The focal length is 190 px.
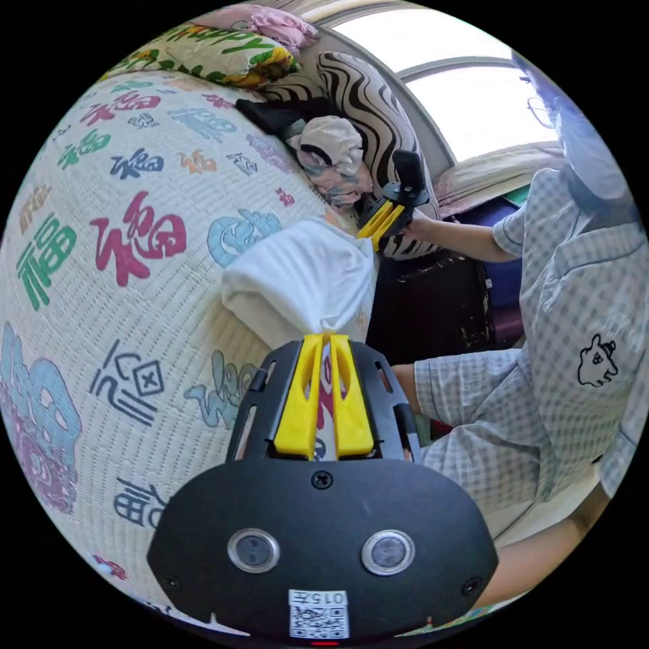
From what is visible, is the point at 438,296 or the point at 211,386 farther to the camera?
the point at 438,296

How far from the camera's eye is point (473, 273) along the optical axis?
1.818 feet

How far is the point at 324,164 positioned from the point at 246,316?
46.3 cm

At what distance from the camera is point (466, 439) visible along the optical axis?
262mm

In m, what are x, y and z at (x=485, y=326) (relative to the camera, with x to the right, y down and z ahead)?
(0.724, -0.024, 0.687)

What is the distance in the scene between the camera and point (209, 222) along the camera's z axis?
186mm

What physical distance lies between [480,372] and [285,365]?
0.448 metres

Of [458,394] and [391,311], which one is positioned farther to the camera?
[391,311]

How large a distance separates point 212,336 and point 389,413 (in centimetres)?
17.8

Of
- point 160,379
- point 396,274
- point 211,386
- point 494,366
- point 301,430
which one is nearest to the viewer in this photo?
point 301,430

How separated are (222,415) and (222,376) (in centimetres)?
3.9

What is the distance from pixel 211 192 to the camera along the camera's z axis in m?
0.191

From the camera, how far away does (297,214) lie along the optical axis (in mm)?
326

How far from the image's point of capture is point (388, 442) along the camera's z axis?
6.0cm

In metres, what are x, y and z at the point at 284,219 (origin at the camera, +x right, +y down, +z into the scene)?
(-0.074, -0.197, 0.294)

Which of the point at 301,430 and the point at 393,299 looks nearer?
the point at 301,430

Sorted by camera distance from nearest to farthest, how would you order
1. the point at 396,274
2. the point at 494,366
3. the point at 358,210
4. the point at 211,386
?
the point at 211,386, the point at 494,366, the point at 358,210, the point at 396,274

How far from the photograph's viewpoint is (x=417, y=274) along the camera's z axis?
0.650 meters

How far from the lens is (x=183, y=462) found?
119mm

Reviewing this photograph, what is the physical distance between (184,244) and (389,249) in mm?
567

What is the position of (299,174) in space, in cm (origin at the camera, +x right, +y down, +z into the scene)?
(-6.7, -39.2, 37.3)

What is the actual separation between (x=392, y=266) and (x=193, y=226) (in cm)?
66.0

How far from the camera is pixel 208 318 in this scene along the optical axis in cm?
17.4
